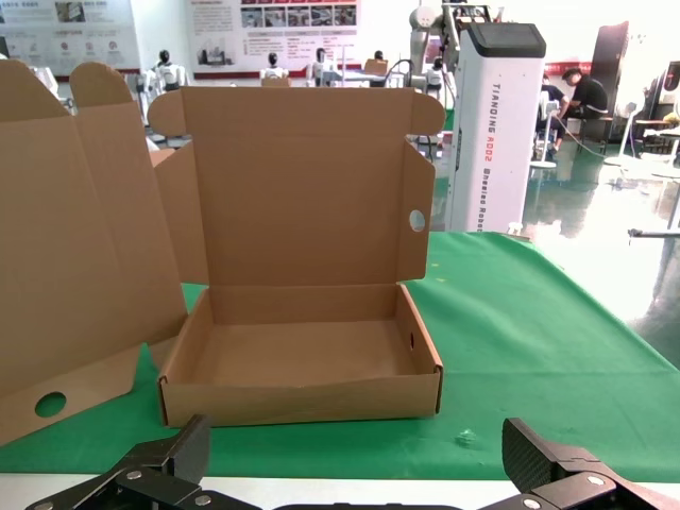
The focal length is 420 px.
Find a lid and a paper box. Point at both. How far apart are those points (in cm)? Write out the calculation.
Lid: at (312, 180), depth ~ 46.5 cm
Paper box: at (305, 332), depth ~ 51.4 cm
Offset across the image ~ 17.9 cm
Depth offset = 51.4 - 46.5 = 4.9 cm
Distance = sqrt(offset across the image**2 + depth offset**2) = sqrt(17.9**2 + 4.9**2) = 18.6 cm
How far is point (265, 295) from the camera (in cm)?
51.6
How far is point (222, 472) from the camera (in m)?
0.323
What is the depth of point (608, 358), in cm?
47.0
